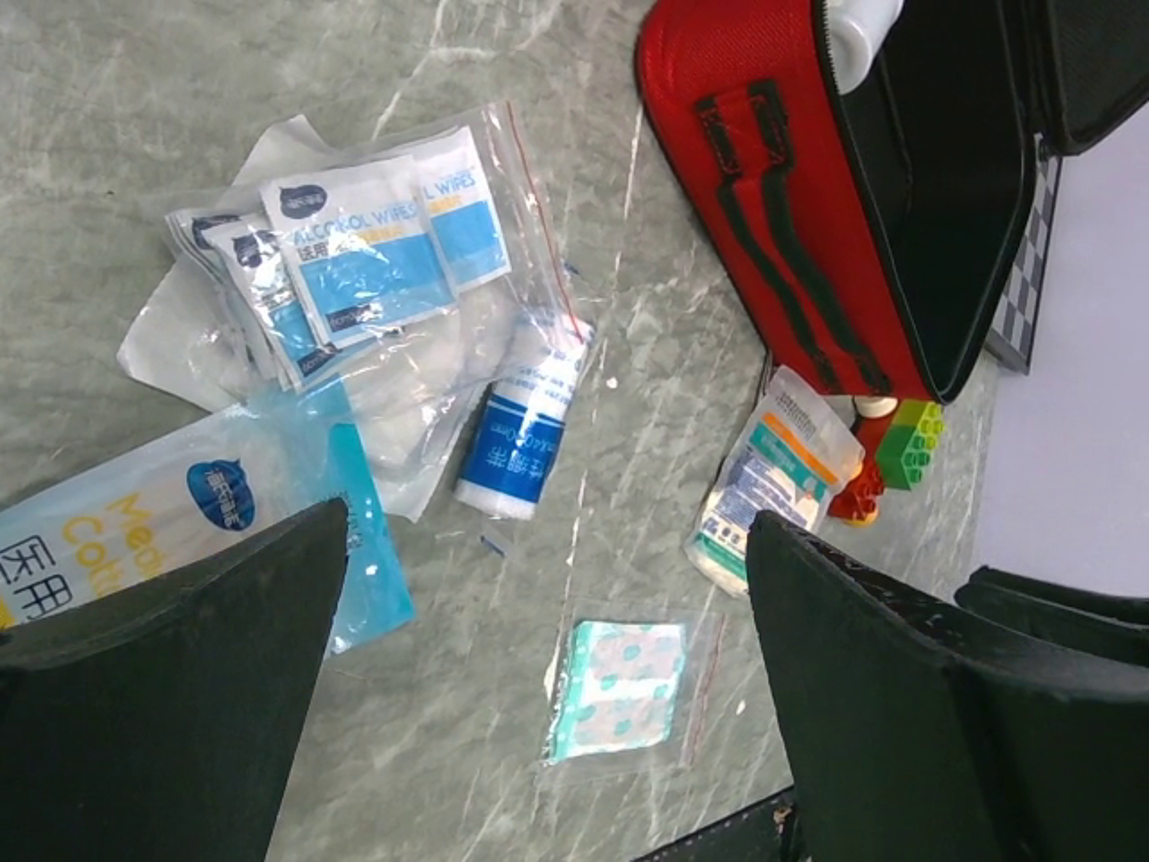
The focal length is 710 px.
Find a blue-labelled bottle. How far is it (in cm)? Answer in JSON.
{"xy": [523, 433], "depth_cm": 26.2}
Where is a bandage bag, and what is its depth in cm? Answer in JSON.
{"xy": [620, 690], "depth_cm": 35.5}
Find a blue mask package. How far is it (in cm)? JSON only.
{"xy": [200, 512], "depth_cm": 19.4}
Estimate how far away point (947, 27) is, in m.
0.42
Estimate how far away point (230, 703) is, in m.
0.10
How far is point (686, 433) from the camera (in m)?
0.38
